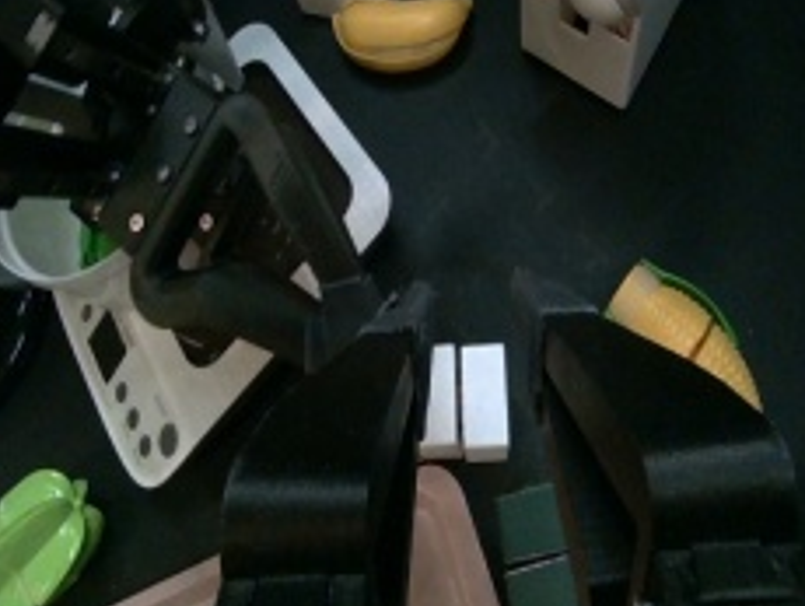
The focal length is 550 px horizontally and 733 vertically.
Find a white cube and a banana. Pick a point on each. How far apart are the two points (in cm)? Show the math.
White cube: pixel (484, 404), depth ≈ 24.3 cm
Banana: pixel (414, 29), depth ≈ 33.3 cm
Gap across the image ≈ 15.4 cm
Depth gap = 33.3 − 24.3 = 9.0 cm
Distance = √(gap across the image² + depth gap²) = √(15.4² + 9.0²) = 17.8 cm
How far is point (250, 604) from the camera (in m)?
0.07
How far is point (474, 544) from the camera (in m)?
0.25
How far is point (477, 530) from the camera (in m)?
0.26
